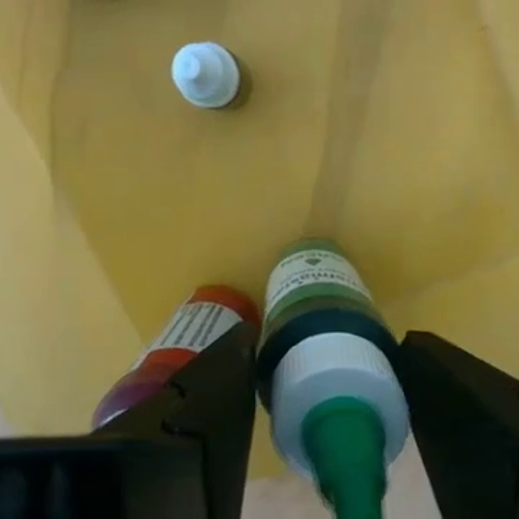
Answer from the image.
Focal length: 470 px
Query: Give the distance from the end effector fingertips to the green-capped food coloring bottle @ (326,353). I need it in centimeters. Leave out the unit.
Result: 2.0
